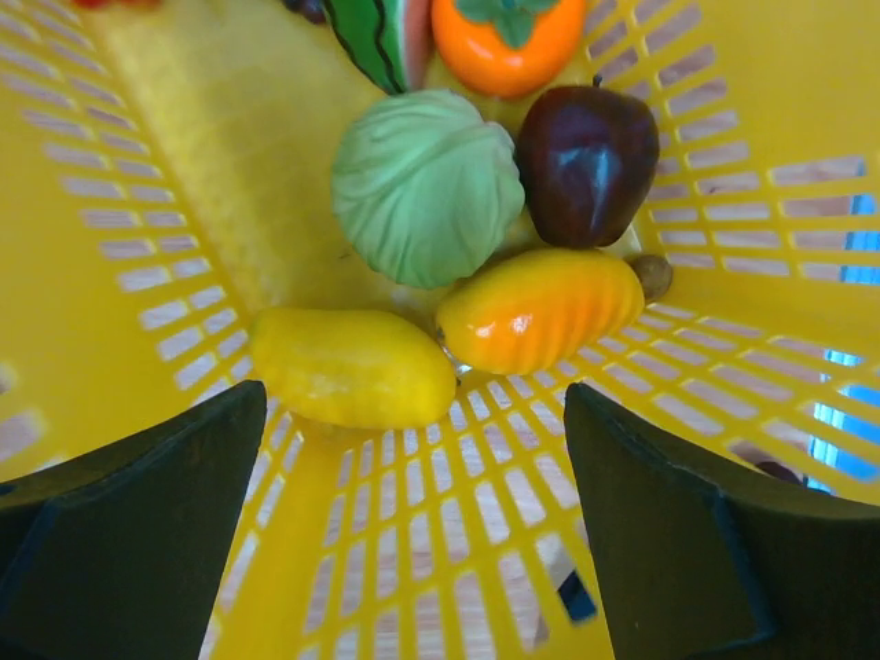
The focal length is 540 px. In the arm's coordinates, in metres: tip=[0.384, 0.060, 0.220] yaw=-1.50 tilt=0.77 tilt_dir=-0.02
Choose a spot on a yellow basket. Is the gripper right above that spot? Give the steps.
Yellow basket: at (169, 136)
Going straight down, the gripper lands at: (399, 335)
Offset right in the image ≈ -0.133 m
Offset up in the image ≈ 0.113 m
Image right, in the arm's axes = (cos(yaw), sin(yaw)) = (cos(-1.50), sin(-1.50)) = (0.071, -0.997)
Image up, in the arm's axes = (-sin(yaw), cos(yaw)) = (0.997, 0.071)
Move = offset right × image right + offset up × image up = -0.133 × (0.071, -0.997) + 0.113 × (0.997, 0.071) = (0.103, 0.141) m
Target = tip + move = (0.384, 0.060) + (0.103, 0.141) = (0.487, 0.201) m
Distance to move = √(0.103² + 0.141²) = 0.175 m
Lined up (within 0.02 m)? 0.175 ≥ 0.02, so no
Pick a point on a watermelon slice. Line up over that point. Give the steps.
Watermelon slice: at (382, 35)
Going straight down, the gripper lands at: (399, 335)
Offset right in the image ≈ -0.008 m
Offset up in the image ≈ 0.155 m
Image right, in the arm's axes = (cos(yaw), sin(yaw)) = (cos(-1.50), sin(-1.50)) = (0.071, -0.997)
Image up, in the arm's axes = (-sin(yaw), cos(yaw)) = (0.997, 0.071)
Move = offset right × image right + offset up × image up = -0.008 × (0.071, -0.997) + 0.155 × (0.997, 0.071) = (0.154, 0.019) m
Target = tip + move = (0.384, 0.060) + (0.154, 0.019) = (0.538, 0.079) m
Distance to move = √(0.154² + 0.019²) = 0.155 m
Lined up before moving (within 0.02 m)? 0.155 ≥ 0.02, so no
